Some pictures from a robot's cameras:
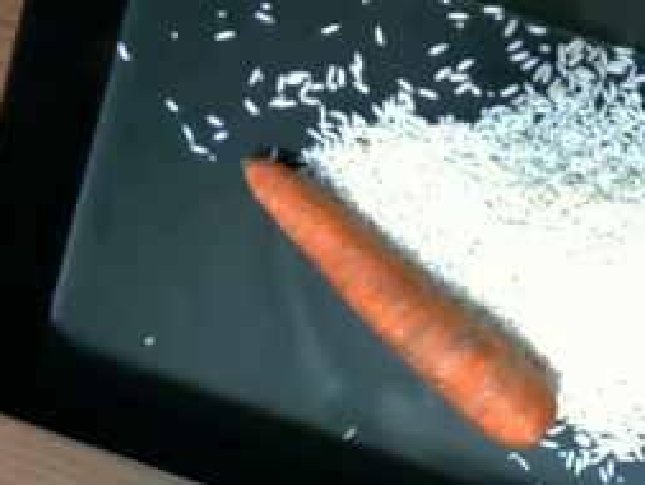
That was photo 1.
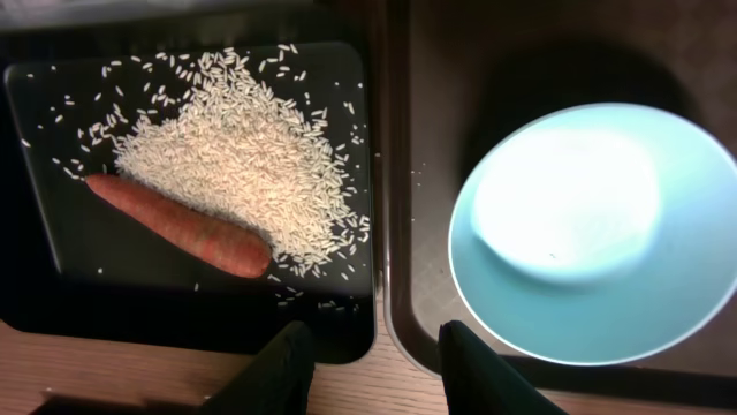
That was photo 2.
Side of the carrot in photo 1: right.
